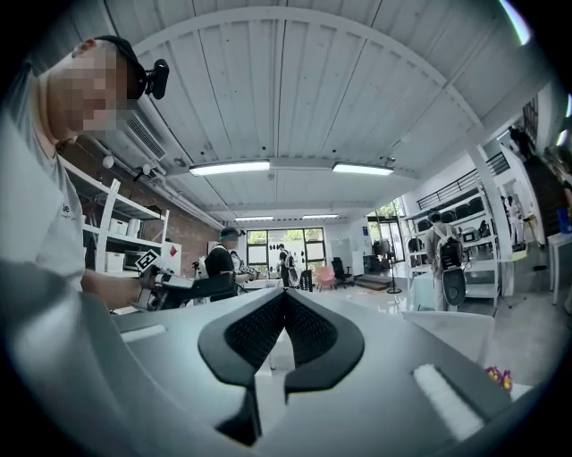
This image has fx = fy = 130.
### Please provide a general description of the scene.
The photo shows a bright indoor workspace with a white ribbed ceiling, seen through a wide-angle lens with dark gripper jaws in the foreground. A person stands close by at the left, and several other people are farther back in the room. White shelving units stand along the sides, and windows are visible at the far end.

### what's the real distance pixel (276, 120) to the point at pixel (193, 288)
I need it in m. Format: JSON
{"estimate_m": 1.94}

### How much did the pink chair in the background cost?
The price of the chair cannot be determined from the photo.

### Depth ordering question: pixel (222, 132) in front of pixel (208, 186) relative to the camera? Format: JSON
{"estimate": true}

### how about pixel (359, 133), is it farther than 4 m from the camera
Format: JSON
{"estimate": false}

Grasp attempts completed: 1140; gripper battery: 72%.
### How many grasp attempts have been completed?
1140 grasp attempts.

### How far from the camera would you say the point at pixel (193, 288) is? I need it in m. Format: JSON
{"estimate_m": 0.28}

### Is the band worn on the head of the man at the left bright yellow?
No, it is black.

